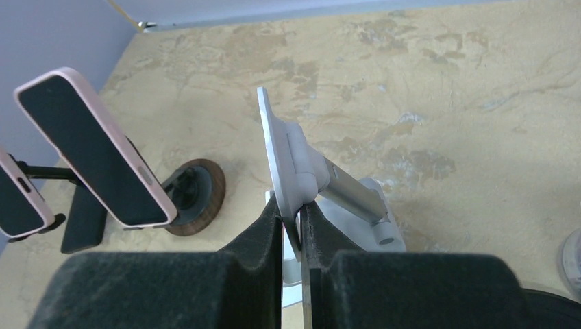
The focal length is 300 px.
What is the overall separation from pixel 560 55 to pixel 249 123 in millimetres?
304

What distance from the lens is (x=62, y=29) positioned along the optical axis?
51.5 centimetres

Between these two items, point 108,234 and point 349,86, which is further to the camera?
point 108,234

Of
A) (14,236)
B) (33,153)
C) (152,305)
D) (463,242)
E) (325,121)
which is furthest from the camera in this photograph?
(33,153)

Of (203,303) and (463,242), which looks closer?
(203,303)

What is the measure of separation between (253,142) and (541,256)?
0.28 metres

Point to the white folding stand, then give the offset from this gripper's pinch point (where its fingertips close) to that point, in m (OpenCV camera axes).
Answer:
(322, 178), offset (0.014, -0.011, -0.005)

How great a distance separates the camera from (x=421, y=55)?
30.2 centimetres

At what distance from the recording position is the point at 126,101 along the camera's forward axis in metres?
0.50

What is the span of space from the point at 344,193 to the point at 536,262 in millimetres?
150

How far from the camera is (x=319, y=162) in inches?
5.81

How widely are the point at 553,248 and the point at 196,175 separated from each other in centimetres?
32.8

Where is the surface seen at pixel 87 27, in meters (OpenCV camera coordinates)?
(-0.389, -0.264, 0.547)

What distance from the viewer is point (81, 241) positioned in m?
0.39

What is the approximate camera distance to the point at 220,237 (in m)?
0.31

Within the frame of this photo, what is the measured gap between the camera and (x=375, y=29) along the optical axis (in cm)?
33.9

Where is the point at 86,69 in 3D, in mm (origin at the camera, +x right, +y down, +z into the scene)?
(-395, -188, 554)

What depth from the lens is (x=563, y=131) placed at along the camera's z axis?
8.82 inches
